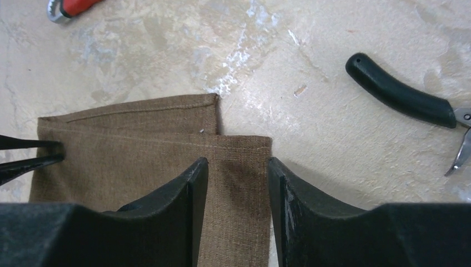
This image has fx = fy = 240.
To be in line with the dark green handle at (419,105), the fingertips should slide 9.0 cm to the right.
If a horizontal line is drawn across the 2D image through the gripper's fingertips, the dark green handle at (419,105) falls above it.
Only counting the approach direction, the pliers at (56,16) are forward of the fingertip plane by 17.5 cm.
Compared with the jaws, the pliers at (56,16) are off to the left.
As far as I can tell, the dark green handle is 11.8 cm from the camera.
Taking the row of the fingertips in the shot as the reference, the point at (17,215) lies below it.
